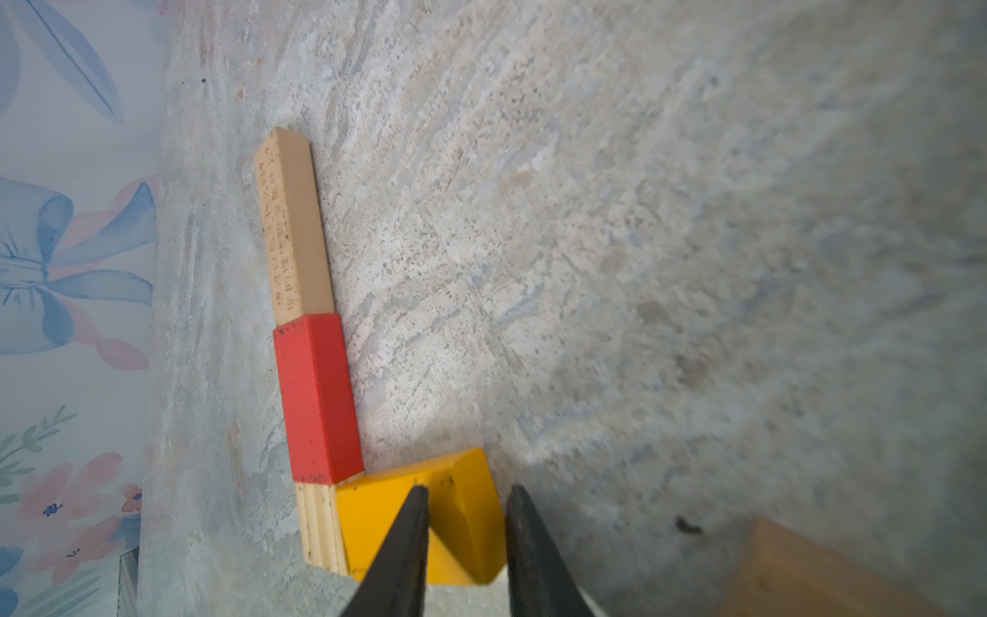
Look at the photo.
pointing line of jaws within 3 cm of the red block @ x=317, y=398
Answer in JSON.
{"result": false}

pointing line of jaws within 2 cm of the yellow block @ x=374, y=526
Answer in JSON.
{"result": false}

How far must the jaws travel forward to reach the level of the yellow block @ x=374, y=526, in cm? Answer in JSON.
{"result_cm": 0.8}

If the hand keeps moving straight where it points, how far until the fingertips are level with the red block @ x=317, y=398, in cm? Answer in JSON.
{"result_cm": 4.0}

